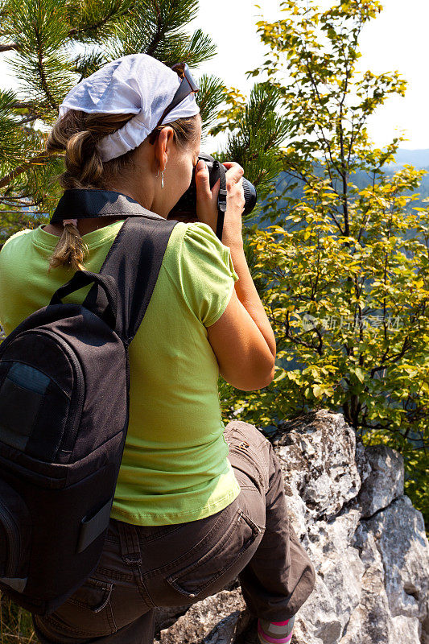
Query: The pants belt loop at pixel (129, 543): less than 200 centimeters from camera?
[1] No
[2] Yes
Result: [2]
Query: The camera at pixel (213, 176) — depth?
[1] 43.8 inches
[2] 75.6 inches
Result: [1]
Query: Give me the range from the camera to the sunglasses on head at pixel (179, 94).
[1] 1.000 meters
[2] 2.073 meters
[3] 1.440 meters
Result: [1]
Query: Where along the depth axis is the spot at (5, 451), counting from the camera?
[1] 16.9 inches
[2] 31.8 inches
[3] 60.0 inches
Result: [2]
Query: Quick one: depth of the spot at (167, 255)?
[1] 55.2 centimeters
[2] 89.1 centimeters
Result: [2]
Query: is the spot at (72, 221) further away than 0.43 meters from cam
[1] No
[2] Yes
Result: [2]
